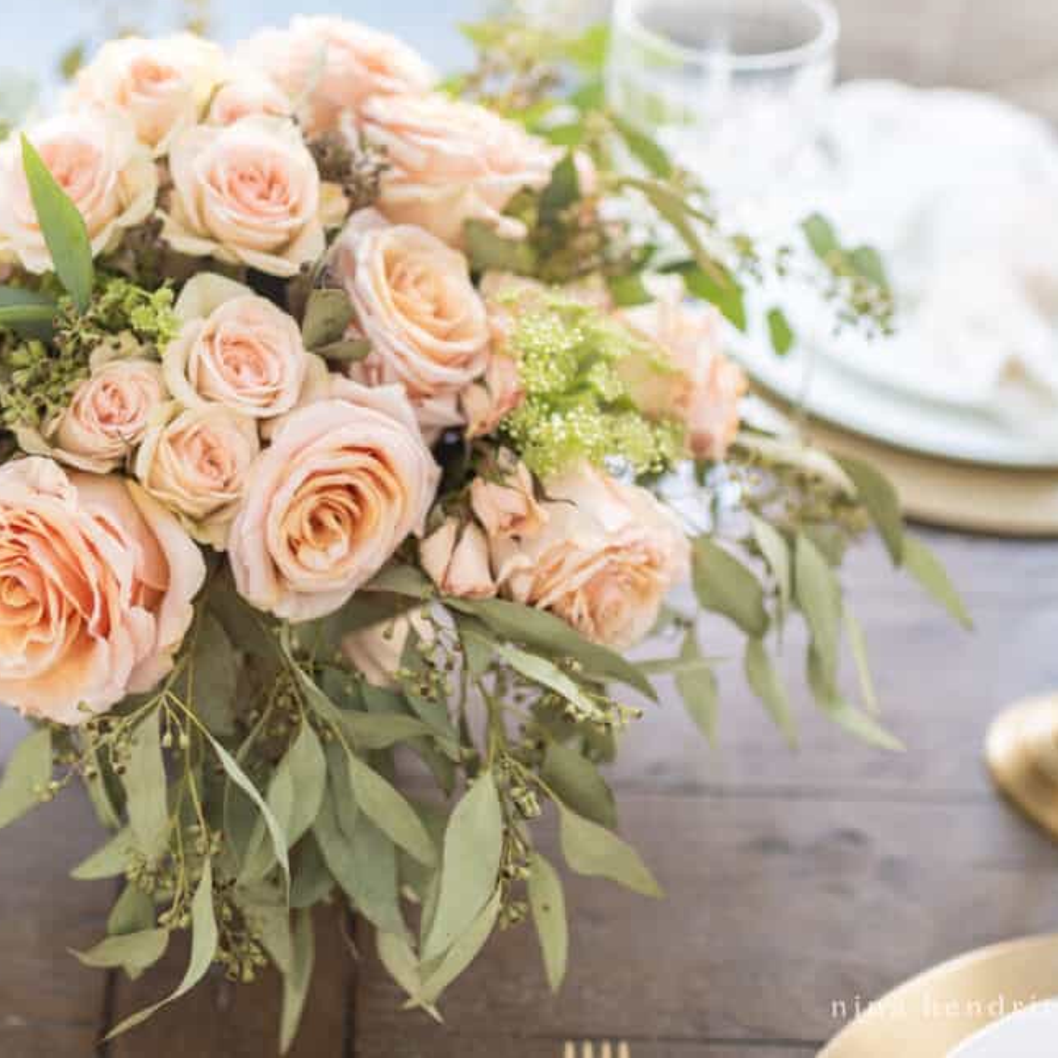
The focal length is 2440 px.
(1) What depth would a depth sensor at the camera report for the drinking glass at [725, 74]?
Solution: Its depth is about 0.913 m.
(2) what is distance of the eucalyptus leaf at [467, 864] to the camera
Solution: Roughly 0.688 m from the viewpoint.
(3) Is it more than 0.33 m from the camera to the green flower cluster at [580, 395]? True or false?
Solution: True
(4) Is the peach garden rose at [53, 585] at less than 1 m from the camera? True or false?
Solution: True
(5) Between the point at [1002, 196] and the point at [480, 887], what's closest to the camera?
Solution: That's the point at [480, 887].
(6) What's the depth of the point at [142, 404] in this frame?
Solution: Maybe 0.688 m.
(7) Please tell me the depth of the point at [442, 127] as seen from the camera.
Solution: Depth: 0.739 m.
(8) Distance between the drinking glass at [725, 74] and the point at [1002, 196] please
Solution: Approximately 0.154 m.
